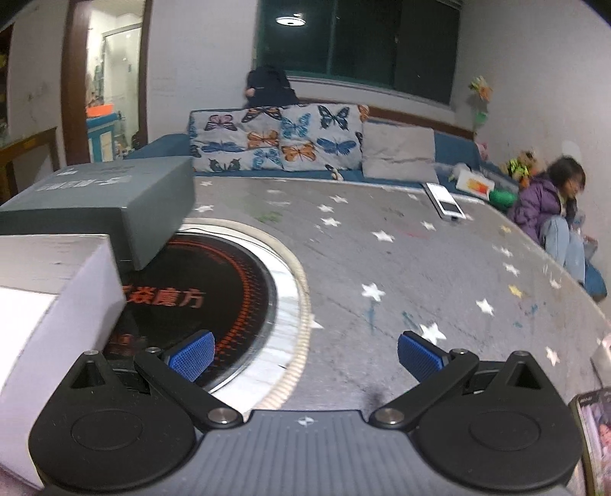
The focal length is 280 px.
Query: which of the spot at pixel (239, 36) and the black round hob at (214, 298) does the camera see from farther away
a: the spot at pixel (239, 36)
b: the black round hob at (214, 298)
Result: a
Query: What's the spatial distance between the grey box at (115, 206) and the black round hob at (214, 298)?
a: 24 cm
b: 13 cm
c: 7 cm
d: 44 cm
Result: b
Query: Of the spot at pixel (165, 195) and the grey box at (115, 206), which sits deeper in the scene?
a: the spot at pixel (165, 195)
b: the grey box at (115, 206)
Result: a
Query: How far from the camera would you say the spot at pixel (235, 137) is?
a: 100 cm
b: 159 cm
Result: b
